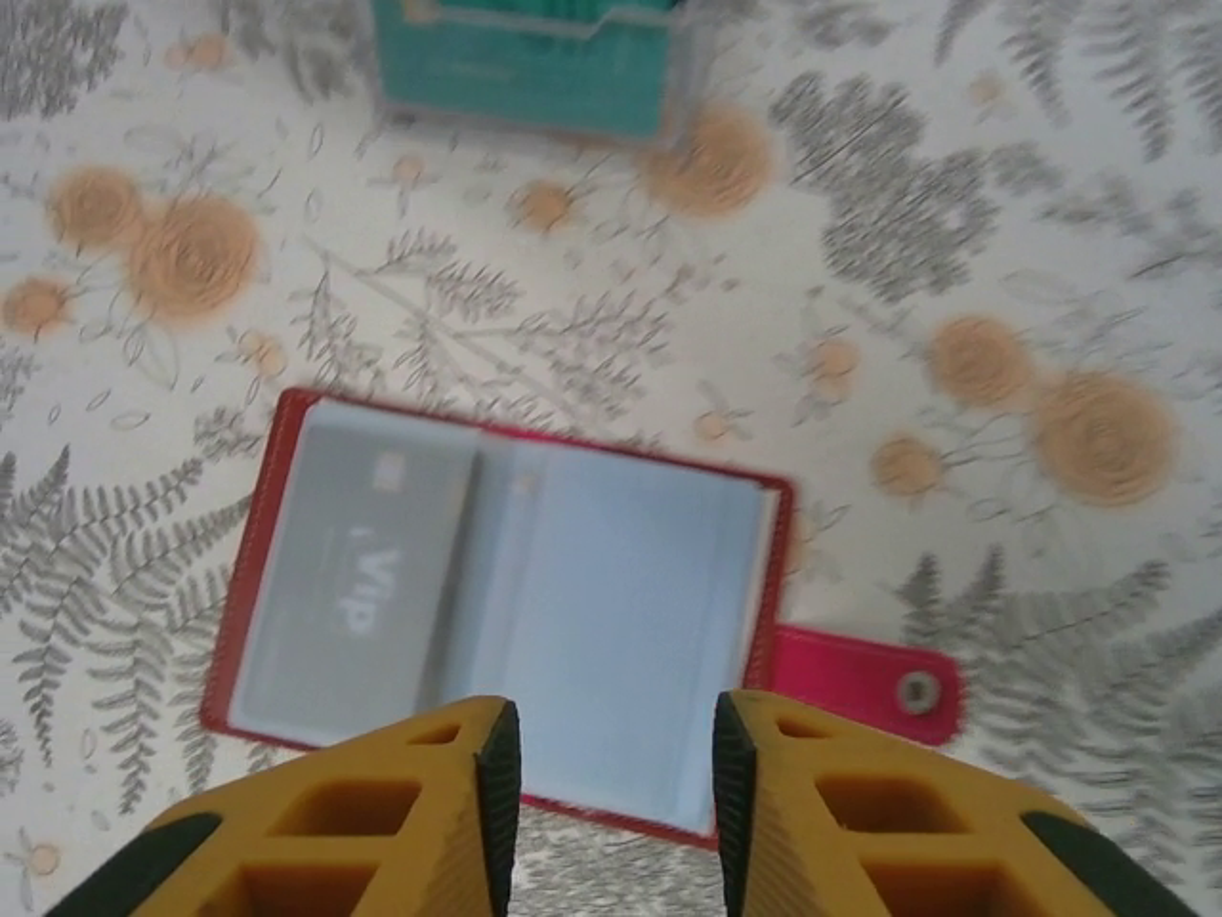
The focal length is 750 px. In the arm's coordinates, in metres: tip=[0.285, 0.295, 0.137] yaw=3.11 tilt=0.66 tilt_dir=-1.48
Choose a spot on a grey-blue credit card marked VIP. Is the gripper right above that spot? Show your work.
Grey-blue credit card marked VIP: pixel (363, 574)
Going straight down, the gripper lands at: (655, 663)
Offset right in the picture: about -0.085 m
Offset up in the picture: about 0.024 m
Picture right, in the arm's axes = (cos(yaw), sin(yaw)) = (cos(3.11), sin(3.11)) = (-1.000, 0.032)
Picture up, in the arm's axes = (-sin(yaw), cos(yaw)) = (-0.032, -1.000)
Move = offset right * picture right + offset up * picture up = -0.085 * (-1.000, 0.032) + 0.024 * (-0.032, -1.000) = (0.084, -0.027) m
New position = tip + move = (0.285, 0.295) + (0.084, -0.027) = (0.369, 0.268) m
Length of the move = sqrt(0.084^2 + (-0.027)^2) = 0.088 m
Lined up (within 0.02 m)? 0.088 >= 0.02, so no
